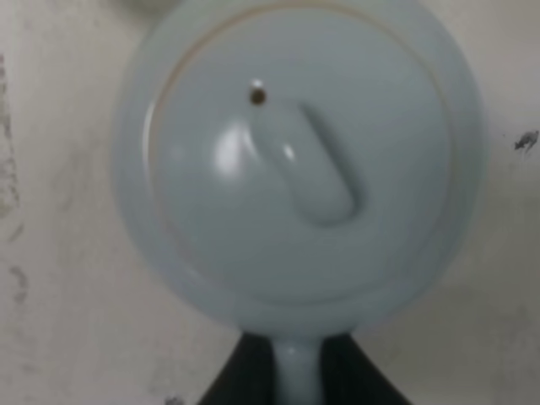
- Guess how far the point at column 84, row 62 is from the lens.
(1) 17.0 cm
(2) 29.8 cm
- 1
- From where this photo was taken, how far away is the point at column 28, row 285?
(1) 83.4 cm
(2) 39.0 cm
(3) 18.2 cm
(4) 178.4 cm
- 3
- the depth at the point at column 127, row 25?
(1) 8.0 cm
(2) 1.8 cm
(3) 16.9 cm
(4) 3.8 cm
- 3
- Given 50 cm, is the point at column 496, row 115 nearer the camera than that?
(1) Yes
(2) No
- 1
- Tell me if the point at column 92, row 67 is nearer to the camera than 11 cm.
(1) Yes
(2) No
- 2
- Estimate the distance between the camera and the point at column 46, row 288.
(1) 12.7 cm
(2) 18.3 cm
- 2
